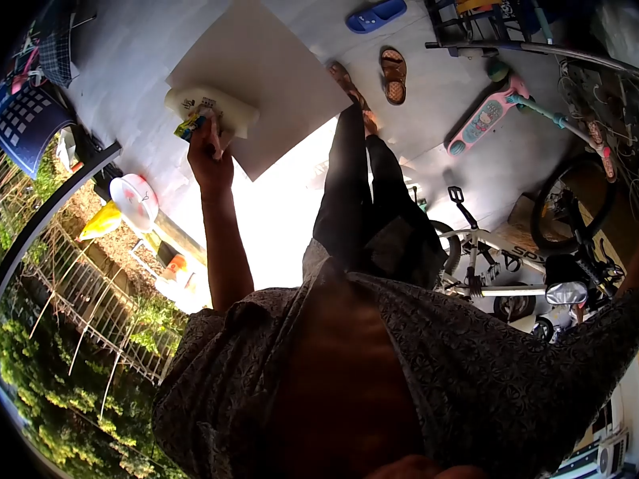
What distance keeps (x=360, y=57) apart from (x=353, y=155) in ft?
1.830

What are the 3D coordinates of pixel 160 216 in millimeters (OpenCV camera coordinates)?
(-1604, -224, 2092)

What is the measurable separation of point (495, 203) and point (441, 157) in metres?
0.453

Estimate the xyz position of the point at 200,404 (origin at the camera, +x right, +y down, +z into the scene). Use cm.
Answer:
(-11.7, 15.5, 17.4)

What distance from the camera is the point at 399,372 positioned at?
175mm

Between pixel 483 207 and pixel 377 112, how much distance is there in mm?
824

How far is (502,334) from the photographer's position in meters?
0.183

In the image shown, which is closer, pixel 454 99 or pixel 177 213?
pixel 454 99

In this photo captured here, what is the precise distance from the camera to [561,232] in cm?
82.4

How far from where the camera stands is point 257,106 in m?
0.365

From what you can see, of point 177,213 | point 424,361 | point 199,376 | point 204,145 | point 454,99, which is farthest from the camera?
point 177,213

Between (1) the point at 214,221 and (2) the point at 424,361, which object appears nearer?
(2) the point at 424,361

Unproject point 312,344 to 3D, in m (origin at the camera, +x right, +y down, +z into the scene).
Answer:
(-0.008, 0.099, 0.218)

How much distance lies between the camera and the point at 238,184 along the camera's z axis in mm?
1645

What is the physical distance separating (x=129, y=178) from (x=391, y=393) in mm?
2562

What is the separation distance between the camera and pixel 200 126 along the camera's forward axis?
1.146 ft

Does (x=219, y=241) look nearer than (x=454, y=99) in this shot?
Yes

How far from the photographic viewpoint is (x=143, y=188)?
1.739 meters

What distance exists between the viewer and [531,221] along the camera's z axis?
42.48 inches

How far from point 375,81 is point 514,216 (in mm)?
1203

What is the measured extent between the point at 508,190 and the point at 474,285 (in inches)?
29.75

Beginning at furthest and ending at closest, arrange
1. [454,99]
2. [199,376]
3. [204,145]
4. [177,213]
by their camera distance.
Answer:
[177,213]
[454,99]
[204,145]
[199,376]

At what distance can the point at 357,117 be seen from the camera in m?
0.924
